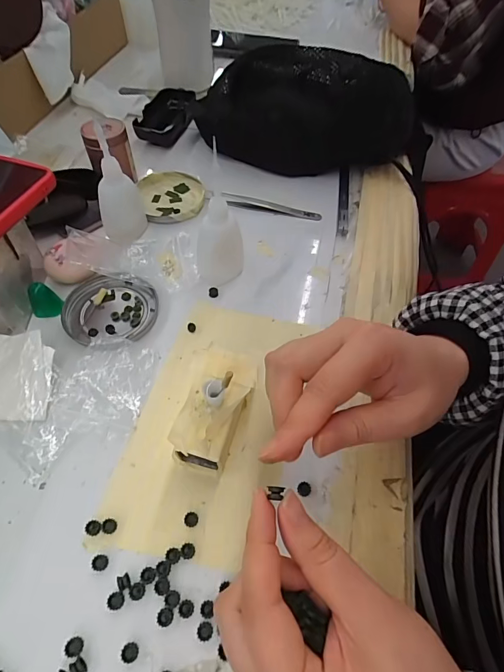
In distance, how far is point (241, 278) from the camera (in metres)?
0.363

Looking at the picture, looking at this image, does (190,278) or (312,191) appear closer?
(190,278)

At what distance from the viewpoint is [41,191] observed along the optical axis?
1.006 feet

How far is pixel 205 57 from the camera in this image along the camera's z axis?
0.621 meters

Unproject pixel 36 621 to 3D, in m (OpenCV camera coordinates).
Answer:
(-0.120, 0.159, 0.214)

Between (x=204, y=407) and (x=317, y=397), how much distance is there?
9.6 cm

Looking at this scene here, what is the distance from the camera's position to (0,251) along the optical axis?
0.964 ft

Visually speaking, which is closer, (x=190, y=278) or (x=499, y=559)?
(x=499, y=559)

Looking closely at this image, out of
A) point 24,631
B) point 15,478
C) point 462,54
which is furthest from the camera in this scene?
point 462,54

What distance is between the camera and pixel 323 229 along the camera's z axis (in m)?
0.409

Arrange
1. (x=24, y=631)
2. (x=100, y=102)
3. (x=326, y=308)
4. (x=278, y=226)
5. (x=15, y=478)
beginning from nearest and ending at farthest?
(x=24, y=631)
(x=15, y=478)
(x=326, y=308)
(x=278, y=226)
(x=100, y=102)

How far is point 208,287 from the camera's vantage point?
1.157ft

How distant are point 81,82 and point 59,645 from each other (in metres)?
0.673

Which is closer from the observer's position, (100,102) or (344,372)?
(344,372)

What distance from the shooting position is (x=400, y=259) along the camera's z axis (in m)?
0.379

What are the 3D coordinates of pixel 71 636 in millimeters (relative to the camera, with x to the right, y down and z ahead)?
(-99, 164, 210)

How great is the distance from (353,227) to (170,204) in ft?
0.663

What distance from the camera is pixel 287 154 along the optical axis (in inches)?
18.83

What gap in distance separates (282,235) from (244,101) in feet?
0.492

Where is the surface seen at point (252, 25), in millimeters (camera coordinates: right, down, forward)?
(1, -622, 768)

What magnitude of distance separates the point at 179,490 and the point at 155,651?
0.083 metres

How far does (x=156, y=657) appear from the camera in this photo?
20.8 centimetres

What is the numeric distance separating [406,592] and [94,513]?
197mm
